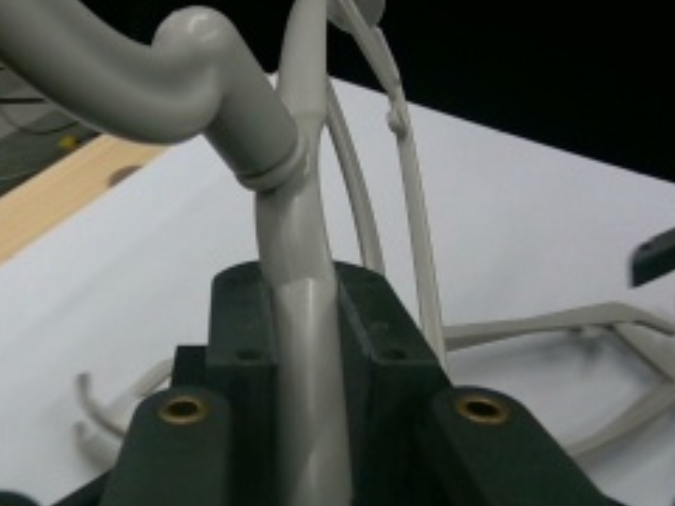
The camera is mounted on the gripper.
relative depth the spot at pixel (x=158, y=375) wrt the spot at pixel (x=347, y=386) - 29.1 cm
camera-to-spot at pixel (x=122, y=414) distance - 35.7 cm
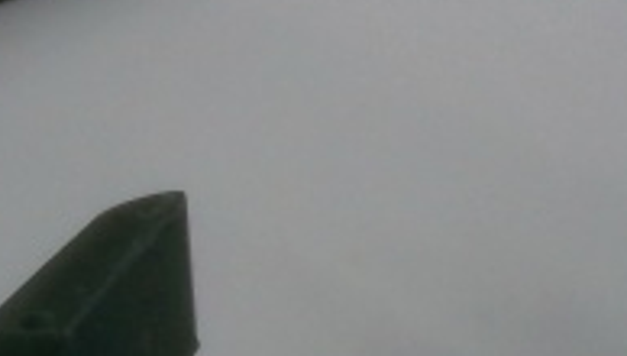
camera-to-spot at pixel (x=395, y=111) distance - 29.1 cm
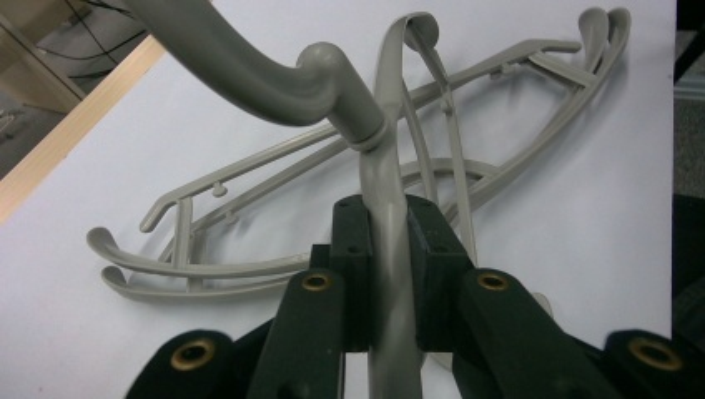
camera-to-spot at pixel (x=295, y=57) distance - 36.8 cm
